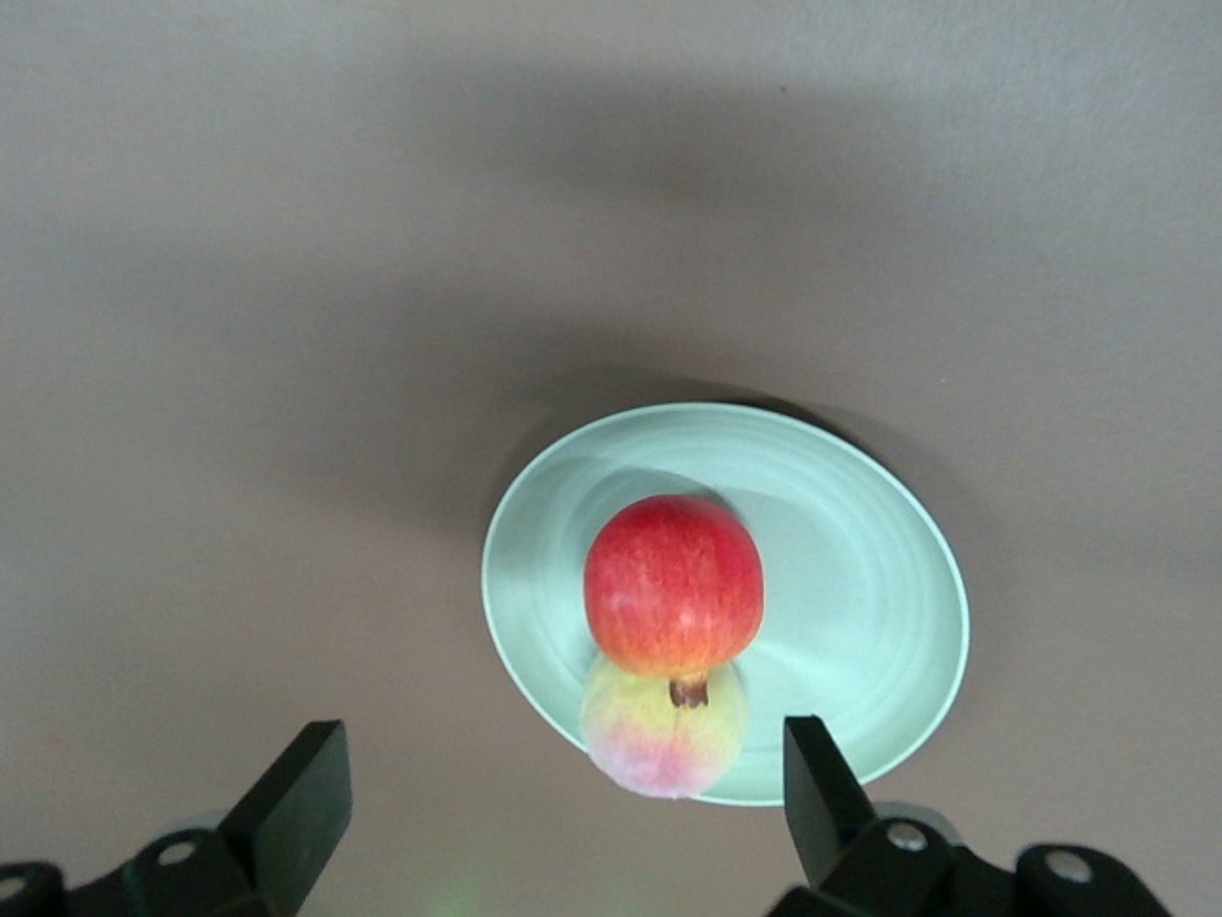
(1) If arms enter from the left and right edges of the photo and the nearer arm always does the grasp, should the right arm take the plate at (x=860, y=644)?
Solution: yes
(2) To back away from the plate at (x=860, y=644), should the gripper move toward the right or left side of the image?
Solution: left
